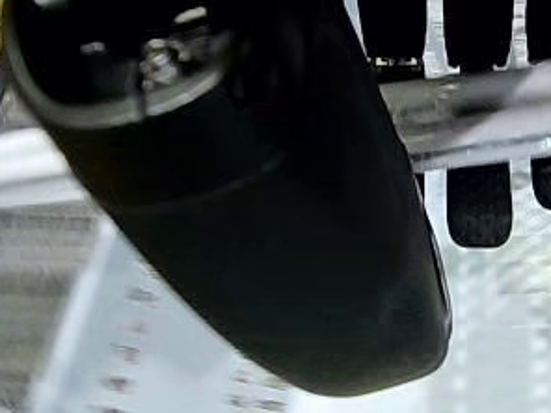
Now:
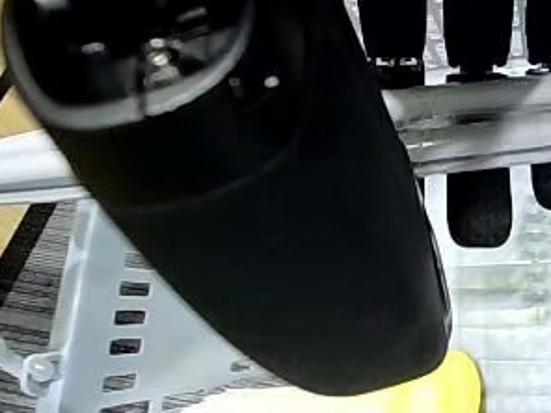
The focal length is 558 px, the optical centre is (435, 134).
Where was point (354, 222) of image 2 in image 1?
on the gripper
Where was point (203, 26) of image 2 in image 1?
on the gripper
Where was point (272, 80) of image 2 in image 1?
on the gripper
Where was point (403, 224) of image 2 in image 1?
on the gripper
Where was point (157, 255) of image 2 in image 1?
on the gripper
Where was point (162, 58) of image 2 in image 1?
on the gripper
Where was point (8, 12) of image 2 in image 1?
on the gripper
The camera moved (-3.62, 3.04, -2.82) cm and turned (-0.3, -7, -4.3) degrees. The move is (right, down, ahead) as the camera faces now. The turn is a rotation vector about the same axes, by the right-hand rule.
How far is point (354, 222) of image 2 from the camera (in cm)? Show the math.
Match in image 1: it moves with the camera, so can't triangulate
Depth by eye ≈ 6.8 cm
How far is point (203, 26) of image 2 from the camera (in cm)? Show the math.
Match in image 1: it moves with the camera, so can't triangulate
Depth by eye ≈ 5.3 cm
